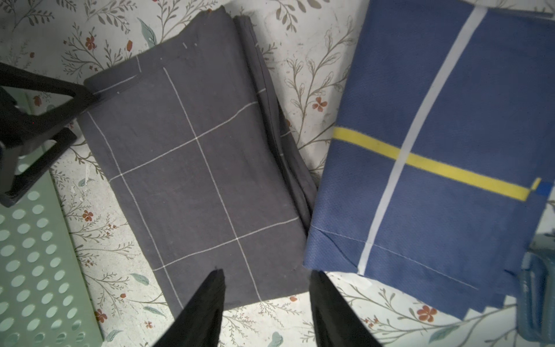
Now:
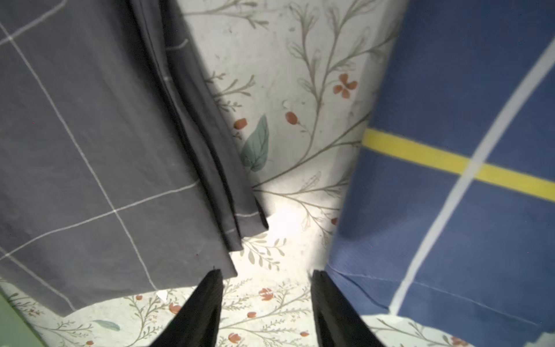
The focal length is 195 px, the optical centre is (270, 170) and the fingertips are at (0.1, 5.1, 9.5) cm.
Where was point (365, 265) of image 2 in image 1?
[337, 225]
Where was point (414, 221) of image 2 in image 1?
[368, 191]
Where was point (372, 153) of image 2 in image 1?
[336, 141]
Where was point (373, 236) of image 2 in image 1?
[341, 200]
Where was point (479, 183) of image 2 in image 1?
[409, 167]
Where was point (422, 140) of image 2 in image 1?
[367, 133]
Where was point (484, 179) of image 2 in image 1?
[412, 164]
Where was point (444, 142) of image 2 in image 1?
[381, 136]
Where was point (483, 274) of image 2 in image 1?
[425, 240]
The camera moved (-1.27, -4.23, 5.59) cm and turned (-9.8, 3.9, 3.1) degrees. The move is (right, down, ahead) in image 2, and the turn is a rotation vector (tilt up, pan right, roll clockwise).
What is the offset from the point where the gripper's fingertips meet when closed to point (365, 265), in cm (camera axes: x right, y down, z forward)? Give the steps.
Same point in image 1: (337, 225)
Lens distortion: small
Without the rotation = (337, 225) rotated by (9.8, -3.9, -3.1) degrees = (322, 186)
Disparity in y = 186 - 265 = -79 px
Pixels from centre = 186 - 170 = 16 px
Depth = (focal length × move down - pixels from centre × move ahead) / disparity = (195 × (-4.23) - 16 × 5.59) / (-79) = (-824.85 - 89.44) / (-79) = -914.29 / (-79) = 11.6 cm
Right of the camera ≈ 5.7 cm
Down from the camera ≈ 5.3 cm
Offset = (right, down, depth) - fingertips = (5.7, 5.3, 11.6) - (0.1, 5.1, 9.5) = (5.6, 0.2, 2.1) cm
If I closed now, would that point be between the fingertips? no
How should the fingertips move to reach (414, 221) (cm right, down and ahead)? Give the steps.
Same point in image 1: (368, 191)
Lens distortion: small
Without the rotation = (368, 191) rotated by (9.8, -3.9, -3.1) degrees = (352, 153)
Disparity in y = 153 - 221 = -68 px
Pixels from centre = 153 - 170 = -17 px
Depth = (focal length × move down - pixels from centre × move ahead) / disparity = (195 × (-4.23) - (-17) × 5.59) / (-68) = (-824.85 - (-95.03)) / (-68) = -729.82 / (-68) = 10.7 cm
Right of the camera ≈ 7.9 cm
Down from the camera ≈ 2.6 cm
Offset = (right, down, depth) - fingertips = (7.9, 2.6, 10.7) - (0.1, 5.1, 9.5) = (7.8, -2.5, 1.2) cm
If I closed now, would that point be between the fingertips? no
